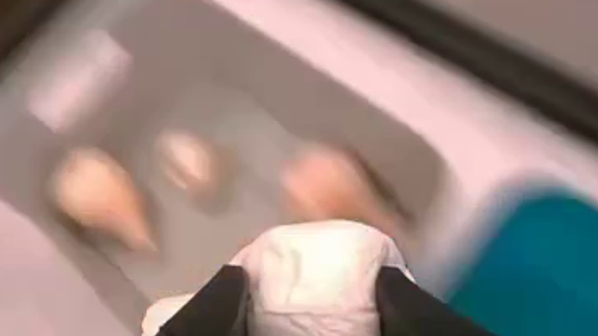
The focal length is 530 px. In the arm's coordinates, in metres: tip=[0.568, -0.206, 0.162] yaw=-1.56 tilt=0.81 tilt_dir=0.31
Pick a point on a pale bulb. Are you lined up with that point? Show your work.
Pale bulb: pixel (312, 305)
Spot straight below the gripper: (315, 286)
Error right in the image ≈ 0.002 m
Error up in the image ≈ -0.007 m
Image right, in the arm's axes = (cos(yaw), sin(yaw)) = (cos(-1.56), sin(-1.56)) = (0.011, -1.000)
Image up, in the arm's axes = (-sin(yaw), cos(yaw)) = (1.000, 0.011)
Move = error right × image right + error up × image up = 0.002 × (0.011, -1.000) + (-0.007) × (1.000, 0.011) = (-0.007, -0.002) m
Target = tip + move = (0.568, -0.206) + (-0.007, -0.002) = (0.561, -0.208) m
Length of the move = √((-0.007)² + (-0.002)²) = 0.007 m
Lined up (within 0.02 m)? 0.007 < 0.02, so yes
